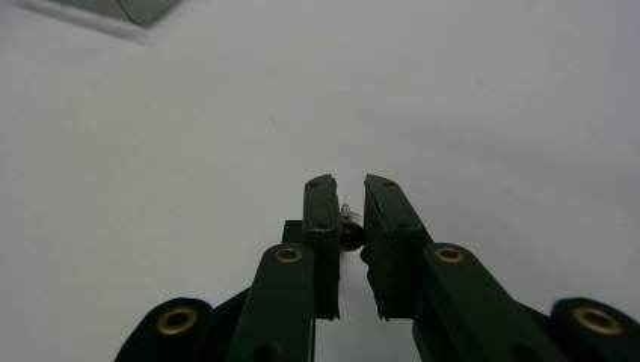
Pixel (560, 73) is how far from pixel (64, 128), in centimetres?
28.9
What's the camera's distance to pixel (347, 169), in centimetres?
16.0
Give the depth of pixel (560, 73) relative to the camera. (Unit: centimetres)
17.5
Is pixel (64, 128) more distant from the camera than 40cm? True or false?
False
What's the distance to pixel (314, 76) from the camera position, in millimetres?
198
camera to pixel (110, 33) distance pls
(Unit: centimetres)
25.2
